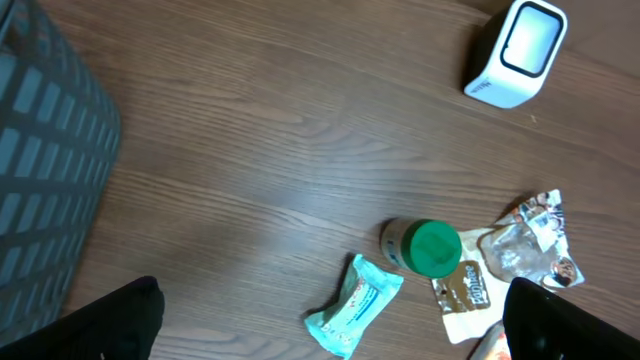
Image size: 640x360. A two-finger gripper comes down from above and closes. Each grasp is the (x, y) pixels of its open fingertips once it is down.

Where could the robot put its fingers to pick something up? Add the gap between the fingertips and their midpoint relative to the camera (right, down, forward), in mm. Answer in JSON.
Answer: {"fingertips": [[415, 281], [428, 211]], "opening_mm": 86, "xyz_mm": [122, 79, 395]}

